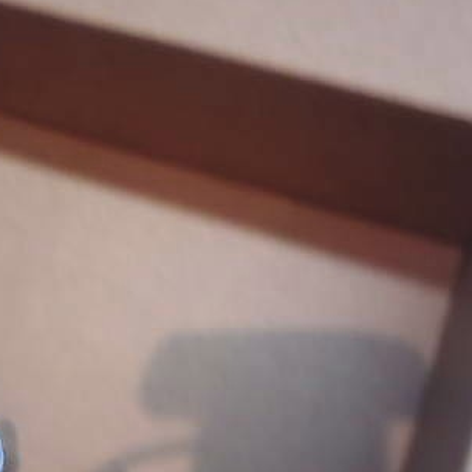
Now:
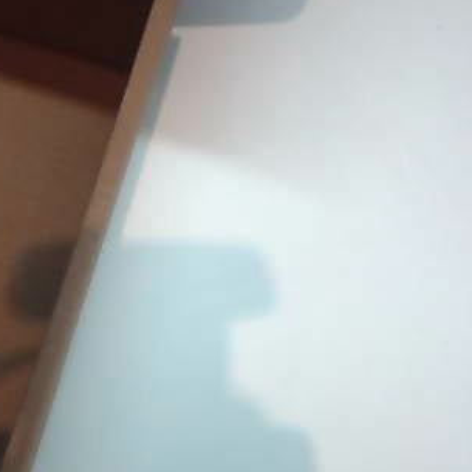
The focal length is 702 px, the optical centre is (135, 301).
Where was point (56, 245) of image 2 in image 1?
[370, 442]
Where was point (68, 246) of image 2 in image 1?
[385, 445]
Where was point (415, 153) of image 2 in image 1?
out of view
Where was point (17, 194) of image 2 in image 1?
[324, 379]
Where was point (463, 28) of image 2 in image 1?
out of view
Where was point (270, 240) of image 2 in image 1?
out of view
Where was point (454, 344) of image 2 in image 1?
out of view
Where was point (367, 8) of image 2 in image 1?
out of view
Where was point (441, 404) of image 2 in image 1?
out of view
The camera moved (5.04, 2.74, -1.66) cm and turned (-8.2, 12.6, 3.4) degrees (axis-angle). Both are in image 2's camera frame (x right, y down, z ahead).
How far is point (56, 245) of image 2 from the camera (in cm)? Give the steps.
Match in image 1: (370, 442)
Lens distortion: small
Without the rotation = (370, 442) rotated by (8.2, -12.6, -3.4) degrees = (210, 326)
Shift in x = 210 − 56 = 154 px
Pixels from centre = 210 − 135 = 75 px
Depth = (focal length × move right − pixels from centre × move ahead) / shift = (702 × 5.04 − 75 × (-1.66)) / 154 = (3538.08 − (-124.5)) / 154 = 3662.58 / 154 = 23.8 cm
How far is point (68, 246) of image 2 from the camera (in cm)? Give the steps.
Match in image 1: (385, 445)
Lens distortion: small
Without the rotation = (385, 445) rotated by (8.2, -12.6, -3.4) degrees = (223, 328)
Shift in x = 223 − 68 = 155 px
Pixels from centre = 223 − 135 = 88 px
Depth = (focal length × move right − pixels from centre × move ahead) / shift = (702 × 5.04 − 88 × (-1.66)) / 155 = (3538.08 − (-146.08)) / 155 = 3684.16 / 155 = 23.8 cm
